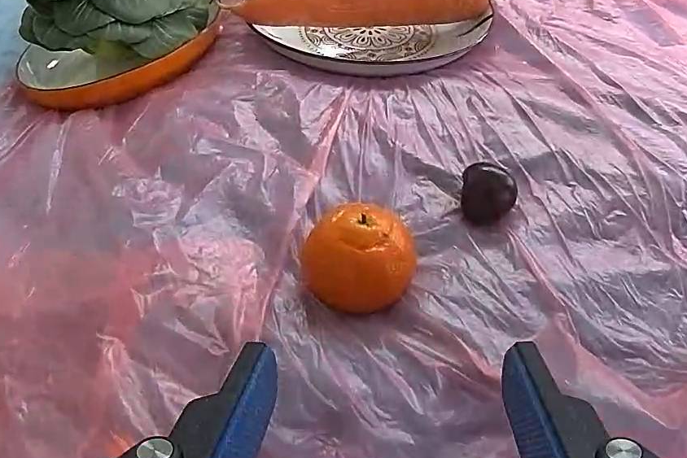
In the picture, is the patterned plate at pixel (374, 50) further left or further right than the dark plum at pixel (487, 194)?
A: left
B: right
A: left
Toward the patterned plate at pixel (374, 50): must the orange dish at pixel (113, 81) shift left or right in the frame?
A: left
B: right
B: right
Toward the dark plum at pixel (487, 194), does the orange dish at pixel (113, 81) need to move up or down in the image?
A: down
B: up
A: down
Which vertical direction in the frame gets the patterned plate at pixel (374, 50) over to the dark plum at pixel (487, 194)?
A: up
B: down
B: down
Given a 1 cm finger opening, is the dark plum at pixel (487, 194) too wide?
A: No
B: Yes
B: Yes
